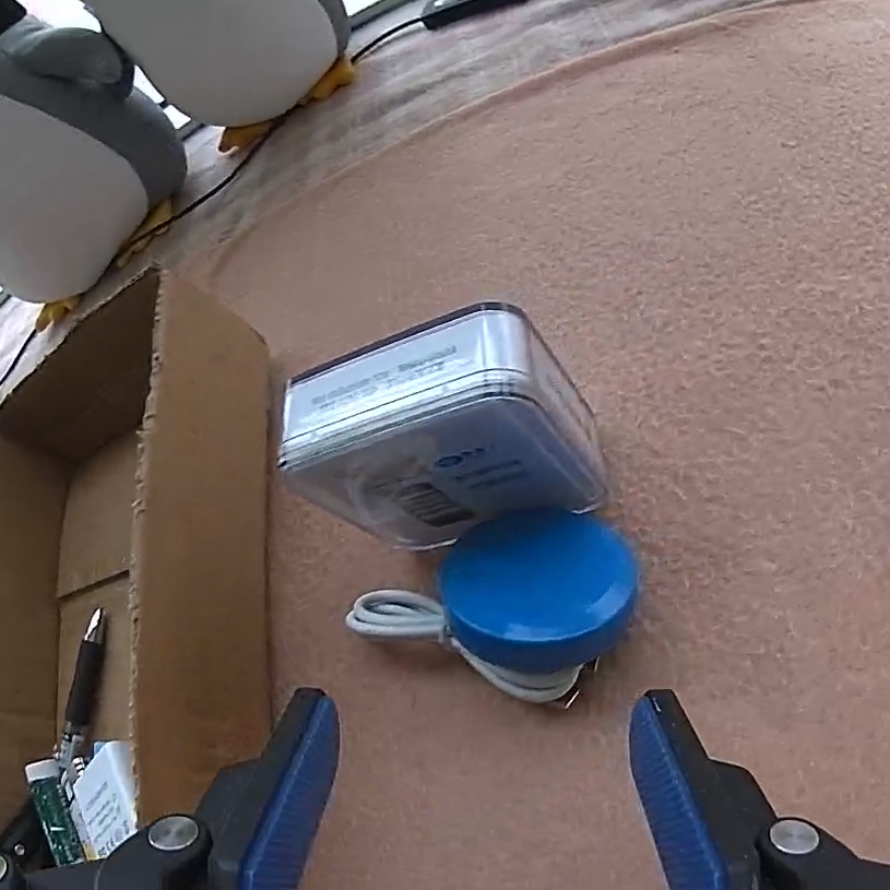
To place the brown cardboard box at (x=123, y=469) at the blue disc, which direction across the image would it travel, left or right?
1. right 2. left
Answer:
1.
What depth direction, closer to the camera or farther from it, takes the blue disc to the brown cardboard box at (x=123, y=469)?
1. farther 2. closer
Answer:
1.
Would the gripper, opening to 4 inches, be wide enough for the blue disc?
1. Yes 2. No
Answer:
1.
